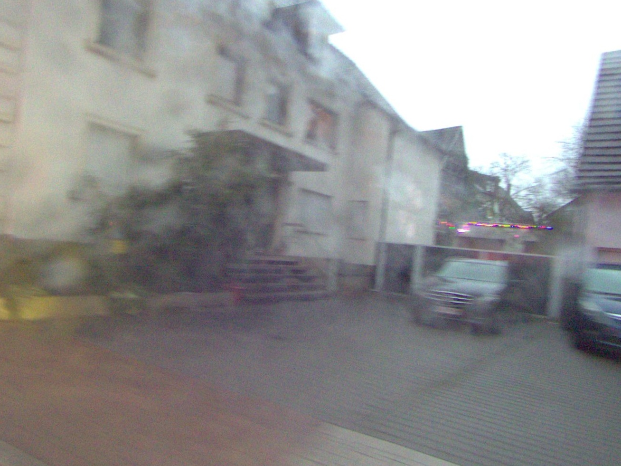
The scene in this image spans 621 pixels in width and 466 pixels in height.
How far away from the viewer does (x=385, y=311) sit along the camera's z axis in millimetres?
11388

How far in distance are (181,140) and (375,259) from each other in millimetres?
8242

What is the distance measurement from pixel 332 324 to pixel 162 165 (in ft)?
15.8

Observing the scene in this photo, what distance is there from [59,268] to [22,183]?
7.72 feet

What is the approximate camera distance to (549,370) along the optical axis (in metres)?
6.89

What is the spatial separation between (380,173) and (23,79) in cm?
1135

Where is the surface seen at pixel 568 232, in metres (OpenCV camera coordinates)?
(10.05, -0.01, 19.06)

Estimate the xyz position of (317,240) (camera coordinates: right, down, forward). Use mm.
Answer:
(178, 194, 13016)

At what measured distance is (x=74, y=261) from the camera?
6.15m

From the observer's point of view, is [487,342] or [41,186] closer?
[41,186]

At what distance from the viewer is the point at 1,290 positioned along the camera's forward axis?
18.2ft

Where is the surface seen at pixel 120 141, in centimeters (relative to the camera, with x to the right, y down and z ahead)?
(-379, -176, 914)

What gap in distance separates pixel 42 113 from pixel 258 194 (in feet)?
12.8

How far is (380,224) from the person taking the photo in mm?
16157

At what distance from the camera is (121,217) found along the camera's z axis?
746 centimetres

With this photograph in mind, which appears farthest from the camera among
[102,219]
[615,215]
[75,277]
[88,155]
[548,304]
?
[615,215]

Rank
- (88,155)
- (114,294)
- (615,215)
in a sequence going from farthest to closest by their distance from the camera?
(615,215)
(88,155)
(114,294)

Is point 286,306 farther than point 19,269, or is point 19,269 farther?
point 286,306

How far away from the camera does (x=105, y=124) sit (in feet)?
28.4

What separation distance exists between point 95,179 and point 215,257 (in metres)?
2.71

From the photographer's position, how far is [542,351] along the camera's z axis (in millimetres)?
8419

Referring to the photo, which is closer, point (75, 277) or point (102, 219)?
point (75, 277)

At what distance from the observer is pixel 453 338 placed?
9163mm
